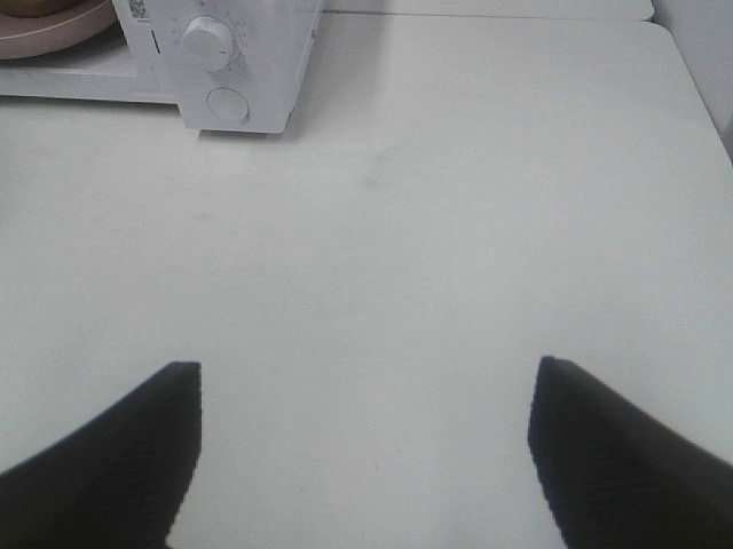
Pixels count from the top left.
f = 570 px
Prompt: distance camera the spot at (403, 110)
Round it. Write numbers in words.
Response: Fifty-six centimetres

Prompt: Please determine how far apart the spot at (505, 454) and the spot at (514, 509) are. Round it. Write numbers in words.
Response: Three centimetres

Prompt: Compute the depth of the spot at (184, 55) in camera coordinates. Round it. Write numbers in words.
Response: Forty-six centimetres

Prompt: Which object, the spot at (514, 509) or the spot at (538, 358), has more distance to the camera?
Response: The spot at (538, 358)

